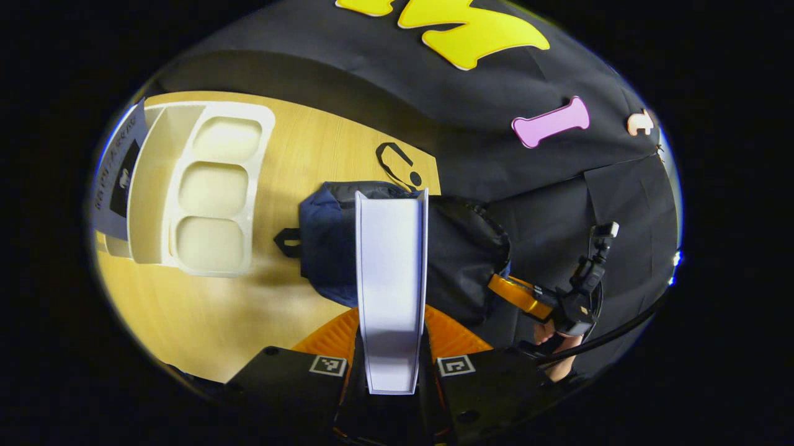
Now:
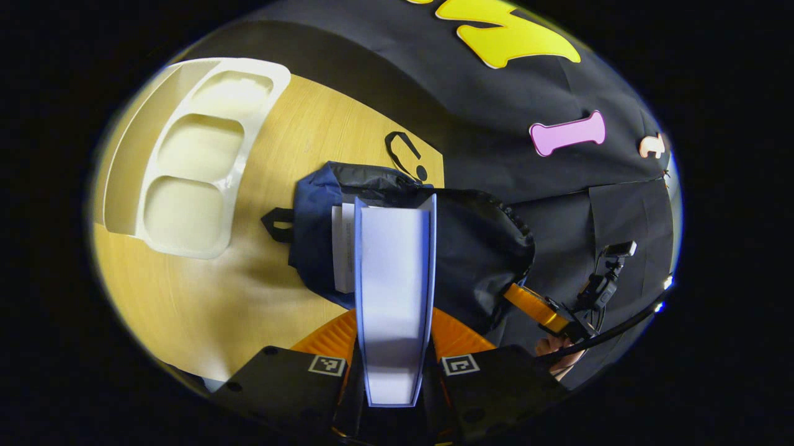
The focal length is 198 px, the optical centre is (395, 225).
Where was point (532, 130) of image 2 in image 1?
[515, 125]
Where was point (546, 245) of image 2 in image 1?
[549, 233]
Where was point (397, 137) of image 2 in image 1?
[387, 148]
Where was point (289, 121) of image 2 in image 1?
[284, 147]
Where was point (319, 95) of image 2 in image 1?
[307, 118]
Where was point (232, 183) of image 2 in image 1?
[246, 216]
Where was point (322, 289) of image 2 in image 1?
[331, 294]
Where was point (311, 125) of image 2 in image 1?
[305, 149]
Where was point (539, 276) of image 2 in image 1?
[545, 263]
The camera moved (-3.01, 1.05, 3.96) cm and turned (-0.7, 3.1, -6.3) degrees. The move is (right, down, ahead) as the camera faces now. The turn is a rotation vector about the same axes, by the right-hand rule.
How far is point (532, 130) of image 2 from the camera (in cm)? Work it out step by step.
Same point in image 1: (515, 125)
Lens distortion: too large to triangulate
Depth by eye ≈ 38.7 cm
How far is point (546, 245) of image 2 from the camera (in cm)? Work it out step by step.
Same point in image 1: (549, 233)
Lens distortion: too large to triangulate
Depth by eye ≈ 72.0 cm
